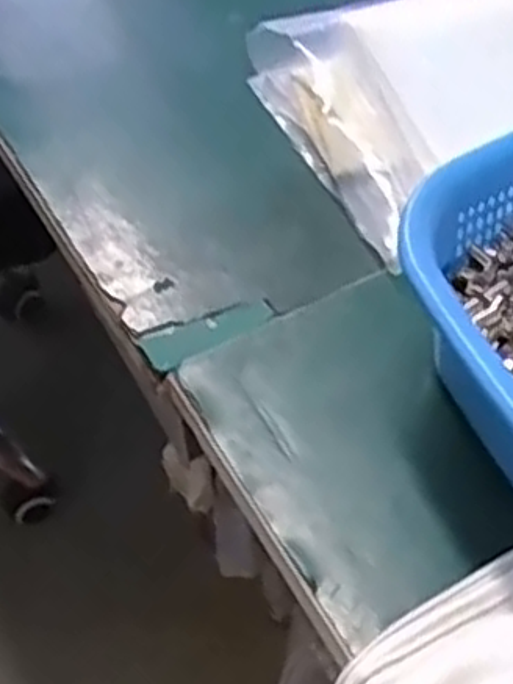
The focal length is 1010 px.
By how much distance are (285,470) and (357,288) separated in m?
0.097

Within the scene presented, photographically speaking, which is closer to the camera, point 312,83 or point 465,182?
point 465,182

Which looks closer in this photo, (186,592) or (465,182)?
(465,182)

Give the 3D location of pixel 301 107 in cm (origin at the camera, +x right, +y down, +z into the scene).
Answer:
(2.1, -11.0, 50.3)

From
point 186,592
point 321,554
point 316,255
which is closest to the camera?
point 321,554

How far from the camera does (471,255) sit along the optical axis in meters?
0.395

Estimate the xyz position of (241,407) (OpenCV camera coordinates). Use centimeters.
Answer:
(-0.6, 2.7, 40.6)

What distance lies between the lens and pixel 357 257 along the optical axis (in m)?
0.456

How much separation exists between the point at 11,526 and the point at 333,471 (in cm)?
90.0

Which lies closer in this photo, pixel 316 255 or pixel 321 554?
pixel 321 554

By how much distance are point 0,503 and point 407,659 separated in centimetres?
92.1

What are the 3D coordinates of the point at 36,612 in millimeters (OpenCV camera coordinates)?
(-275, 337, 1237)

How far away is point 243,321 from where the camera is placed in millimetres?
438

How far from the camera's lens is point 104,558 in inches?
48.11

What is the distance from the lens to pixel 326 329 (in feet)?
1.407

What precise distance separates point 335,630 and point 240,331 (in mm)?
141

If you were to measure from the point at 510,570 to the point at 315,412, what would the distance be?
0.100 metres

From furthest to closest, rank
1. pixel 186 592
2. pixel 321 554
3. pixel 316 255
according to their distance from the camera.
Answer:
pixel 186 592 > pixel 316 255 > pixel 321 554

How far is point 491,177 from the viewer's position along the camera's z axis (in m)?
0.391

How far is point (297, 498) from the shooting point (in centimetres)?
37.9

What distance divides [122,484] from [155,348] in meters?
0.810

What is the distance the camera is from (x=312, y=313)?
17.26 inches

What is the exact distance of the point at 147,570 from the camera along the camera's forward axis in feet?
4.046
